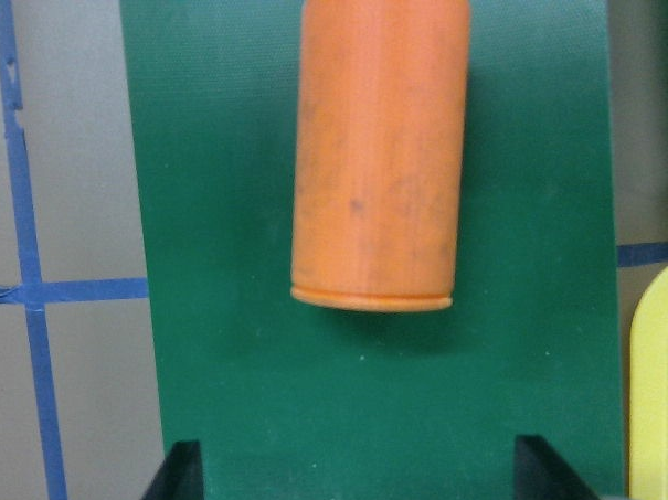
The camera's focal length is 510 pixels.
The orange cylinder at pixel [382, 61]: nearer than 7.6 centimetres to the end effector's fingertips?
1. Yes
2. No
2
